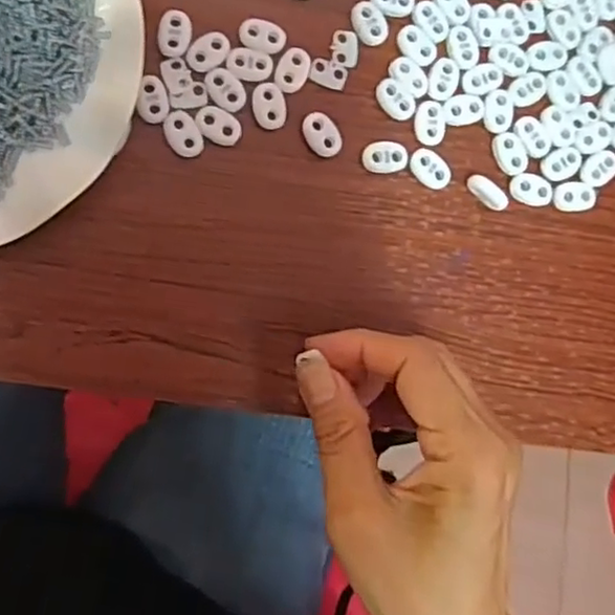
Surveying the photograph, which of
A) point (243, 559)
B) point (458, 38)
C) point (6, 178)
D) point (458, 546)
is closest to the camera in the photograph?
point (458, 546)

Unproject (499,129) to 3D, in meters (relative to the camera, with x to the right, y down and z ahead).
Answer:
(0.099, -0.093, 0.349)

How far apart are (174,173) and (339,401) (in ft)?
0.42

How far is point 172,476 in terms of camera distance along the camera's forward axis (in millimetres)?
449

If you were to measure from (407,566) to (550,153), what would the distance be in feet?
0.72

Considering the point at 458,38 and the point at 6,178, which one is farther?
the point at 458,38

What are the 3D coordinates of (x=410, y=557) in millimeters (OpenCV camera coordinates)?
(34, 85, 252)

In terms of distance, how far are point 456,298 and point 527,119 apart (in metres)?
0.10

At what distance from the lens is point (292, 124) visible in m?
0.32

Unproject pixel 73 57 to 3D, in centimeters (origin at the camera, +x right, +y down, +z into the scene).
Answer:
(-10.4, -11.1, 27.8)

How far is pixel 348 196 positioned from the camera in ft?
1.09

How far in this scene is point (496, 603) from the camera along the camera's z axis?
0.27m

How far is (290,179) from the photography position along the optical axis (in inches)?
12.71

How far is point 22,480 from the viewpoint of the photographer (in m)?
0.44

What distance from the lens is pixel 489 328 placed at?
0.36 m

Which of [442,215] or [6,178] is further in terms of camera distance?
[442,215]

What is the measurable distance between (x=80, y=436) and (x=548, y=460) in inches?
26.59

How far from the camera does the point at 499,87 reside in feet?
1.14

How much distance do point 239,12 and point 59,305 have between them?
0.17 metres

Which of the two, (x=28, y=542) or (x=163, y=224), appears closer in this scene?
(x=163, y=224)

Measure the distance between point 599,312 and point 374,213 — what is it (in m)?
0.14

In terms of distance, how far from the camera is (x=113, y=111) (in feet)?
0.93

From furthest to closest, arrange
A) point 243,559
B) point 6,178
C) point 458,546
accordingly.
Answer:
point 243,559 > point 6,178 > point 458,546
